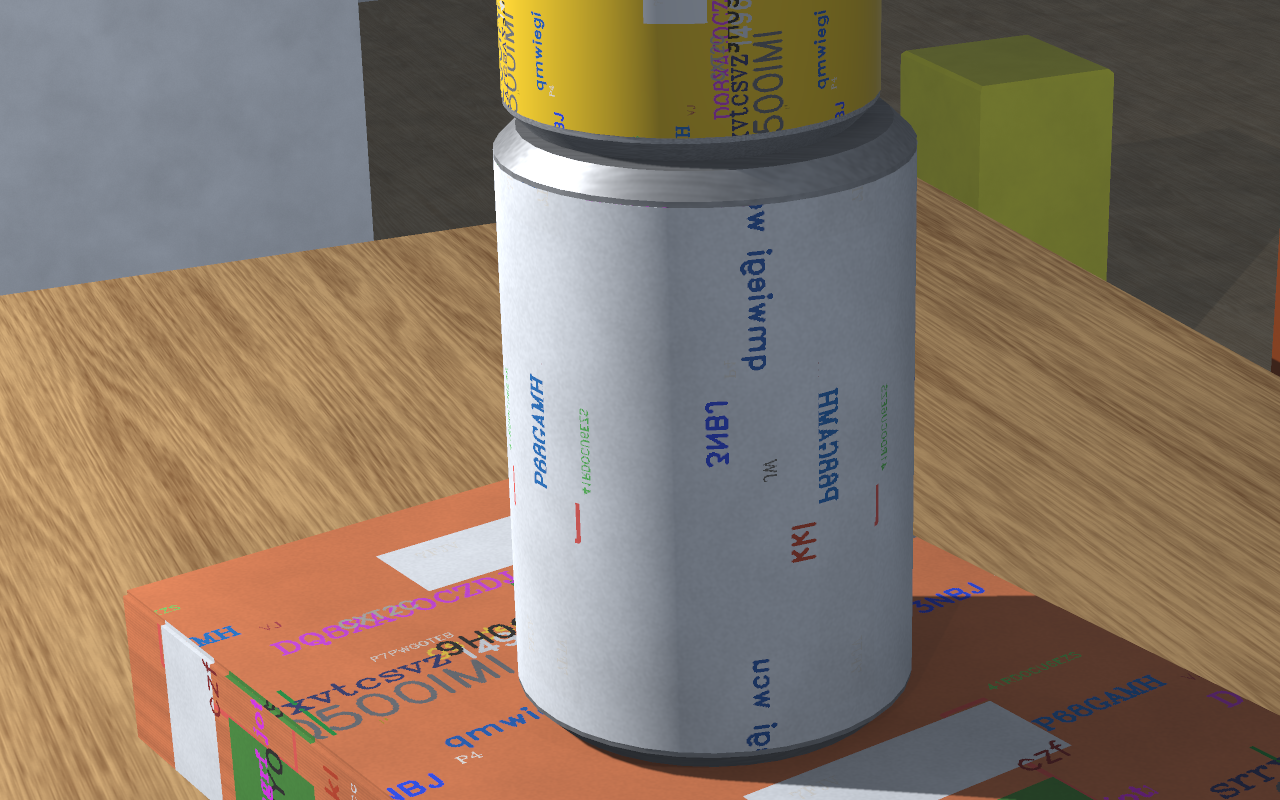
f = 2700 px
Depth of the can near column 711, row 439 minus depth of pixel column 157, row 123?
-61.7 in.
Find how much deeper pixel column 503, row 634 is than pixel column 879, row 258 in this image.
3.0 in.
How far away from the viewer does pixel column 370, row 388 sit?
29.7 in.
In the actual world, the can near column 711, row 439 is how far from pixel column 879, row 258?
1.6 in.
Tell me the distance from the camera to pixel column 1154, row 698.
19.6 in.
